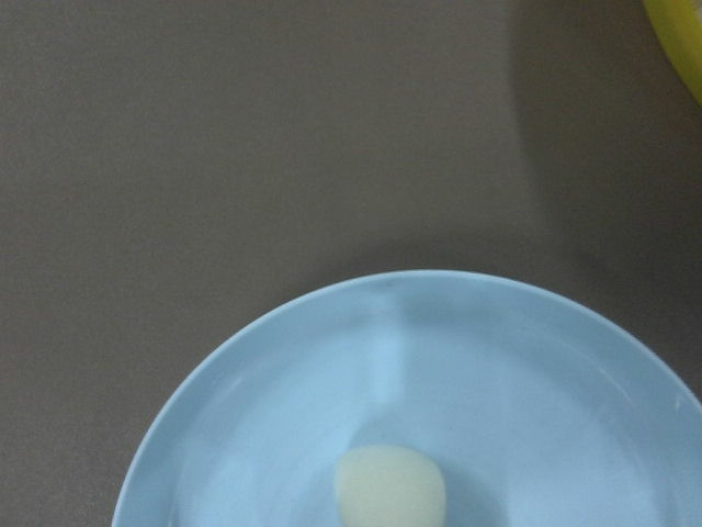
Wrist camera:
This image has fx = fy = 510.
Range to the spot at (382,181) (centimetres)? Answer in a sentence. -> The scene depth at the spot at (382,181) is 16.2 centimeters.
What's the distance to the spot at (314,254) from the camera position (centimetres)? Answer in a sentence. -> The spot at (314,254) is at a depth of 16.4 centimeters.
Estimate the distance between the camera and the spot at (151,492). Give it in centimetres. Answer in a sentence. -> The distance from the camera to the spot at (151,492) is 15.2 centimeters.
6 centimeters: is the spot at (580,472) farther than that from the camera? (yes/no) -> yes
